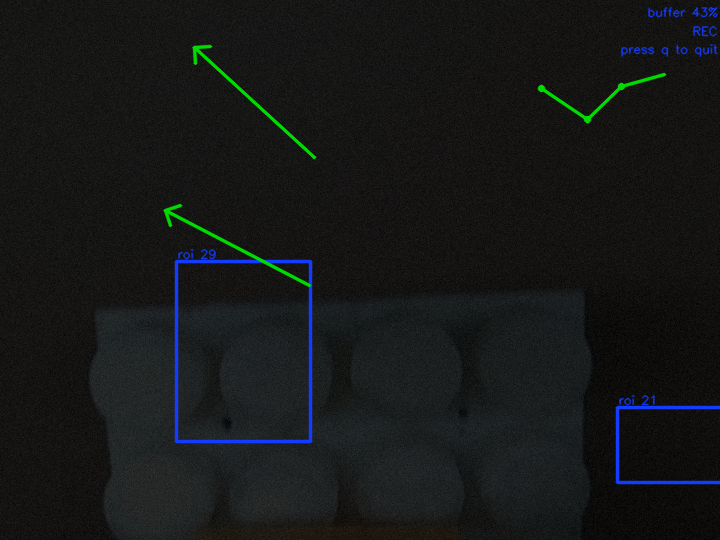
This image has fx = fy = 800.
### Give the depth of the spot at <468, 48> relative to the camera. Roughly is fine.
207 mm.

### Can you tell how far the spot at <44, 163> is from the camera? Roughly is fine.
209 mm.

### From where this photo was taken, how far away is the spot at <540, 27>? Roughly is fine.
207 mm.

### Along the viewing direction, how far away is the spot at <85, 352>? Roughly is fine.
215 mm.

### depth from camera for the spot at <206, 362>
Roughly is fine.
199 mm.

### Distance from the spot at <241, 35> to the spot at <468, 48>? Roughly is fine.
57 mm.

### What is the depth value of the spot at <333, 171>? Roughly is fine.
210 mm.

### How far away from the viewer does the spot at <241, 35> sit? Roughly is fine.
207 mm.

